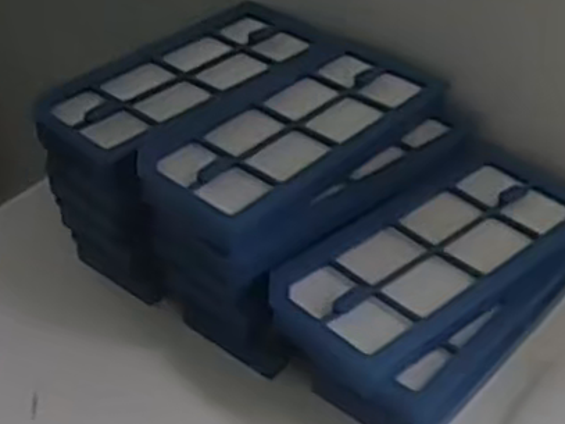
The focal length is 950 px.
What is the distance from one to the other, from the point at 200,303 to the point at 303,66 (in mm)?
179

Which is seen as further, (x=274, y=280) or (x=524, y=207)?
(x=524, y=207)

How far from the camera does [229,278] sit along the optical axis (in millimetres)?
508

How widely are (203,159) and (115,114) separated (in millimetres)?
73

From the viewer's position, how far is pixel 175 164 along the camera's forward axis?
1.715ft

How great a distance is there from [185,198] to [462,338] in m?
0.17

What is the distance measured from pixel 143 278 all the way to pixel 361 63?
202mm

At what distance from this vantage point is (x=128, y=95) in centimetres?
58.6

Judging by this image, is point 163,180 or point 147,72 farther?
point 147,72

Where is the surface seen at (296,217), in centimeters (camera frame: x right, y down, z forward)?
(0.7, 0.3, 53.1)

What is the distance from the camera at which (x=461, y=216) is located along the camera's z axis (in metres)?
0.57

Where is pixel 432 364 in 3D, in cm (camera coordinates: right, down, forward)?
(7.7, 7.9, 50.2)

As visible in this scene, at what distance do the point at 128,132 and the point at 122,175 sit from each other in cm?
3.9

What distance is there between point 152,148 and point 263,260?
3.55 inches

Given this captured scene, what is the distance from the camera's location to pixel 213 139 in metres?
0.55

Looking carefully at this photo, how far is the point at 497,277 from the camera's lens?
1.750 ft

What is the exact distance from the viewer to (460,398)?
1.684 feet

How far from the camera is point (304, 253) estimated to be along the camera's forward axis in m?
0.53

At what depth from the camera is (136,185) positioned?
0.53 metres

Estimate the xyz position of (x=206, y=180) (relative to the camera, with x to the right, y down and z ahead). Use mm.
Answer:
(-42, -18, 519)
